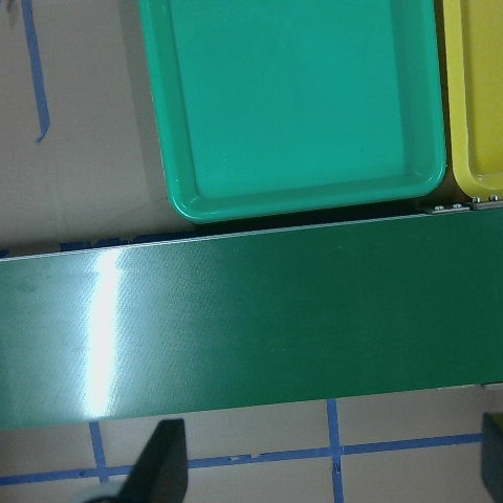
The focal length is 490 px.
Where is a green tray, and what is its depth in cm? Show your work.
Position in the image: (298, 105)
Endpoints: (155, 112), (440, 89)
Size in pixels = √((440 - 155)² + (112 - 89)²) = 286 px
Real size ≈ 25.1 cm
Distance from the camera = focal length · real size / size in pixels = 490 · 25.1 / 286 = 43.0 cm
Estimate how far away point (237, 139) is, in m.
0.458
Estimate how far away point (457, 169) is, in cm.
43.4
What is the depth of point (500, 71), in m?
0.447
